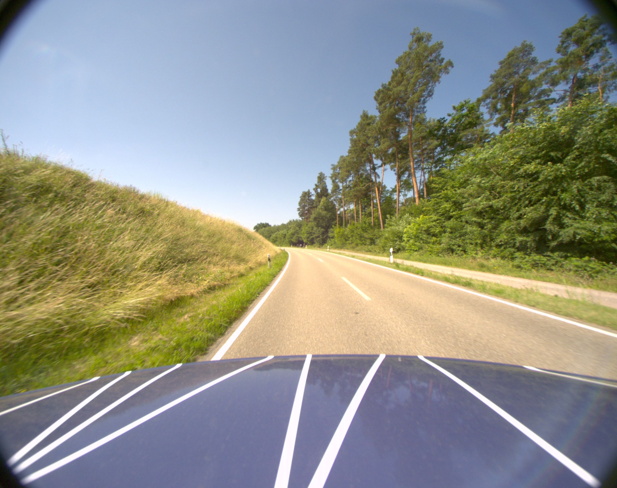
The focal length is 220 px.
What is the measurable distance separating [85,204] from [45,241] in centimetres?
388

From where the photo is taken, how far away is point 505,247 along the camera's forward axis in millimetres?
13670

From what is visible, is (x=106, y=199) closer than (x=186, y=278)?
No

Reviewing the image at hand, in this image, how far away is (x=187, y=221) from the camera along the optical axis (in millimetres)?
15238

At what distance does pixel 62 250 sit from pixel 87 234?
5.66 ft

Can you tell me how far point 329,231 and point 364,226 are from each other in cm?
2435

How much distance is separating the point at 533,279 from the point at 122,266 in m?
17.0

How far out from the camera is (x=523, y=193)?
12.8m

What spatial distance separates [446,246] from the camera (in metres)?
17.8

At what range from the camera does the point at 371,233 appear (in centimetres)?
4292

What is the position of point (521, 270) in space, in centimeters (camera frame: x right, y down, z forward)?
(1208, 137, 1233)

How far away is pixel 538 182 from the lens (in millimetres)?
11083

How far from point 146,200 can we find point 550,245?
21.9 m

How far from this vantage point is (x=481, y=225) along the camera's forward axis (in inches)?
685

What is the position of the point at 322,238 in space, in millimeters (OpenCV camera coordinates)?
(4323, -2633, 72123)

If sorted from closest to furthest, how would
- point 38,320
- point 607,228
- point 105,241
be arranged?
point 38,320 < point 105,241 < point 607,228

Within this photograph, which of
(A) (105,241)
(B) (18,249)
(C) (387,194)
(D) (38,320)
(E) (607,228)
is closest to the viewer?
(D) (38,320)

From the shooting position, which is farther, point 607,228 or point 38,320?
point 607,228

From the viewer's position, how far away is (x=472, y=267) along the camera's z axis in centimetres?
1423

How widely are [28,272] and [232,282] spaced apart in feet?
16.6

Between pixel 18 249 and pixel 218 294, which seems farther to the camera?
pixel 218 294

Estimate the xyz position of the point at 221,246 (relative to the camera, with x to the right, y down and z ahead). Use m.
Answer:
(-5.81, 0.00, 14.18)

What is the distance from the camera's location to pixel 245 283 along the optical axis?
29.3 ft
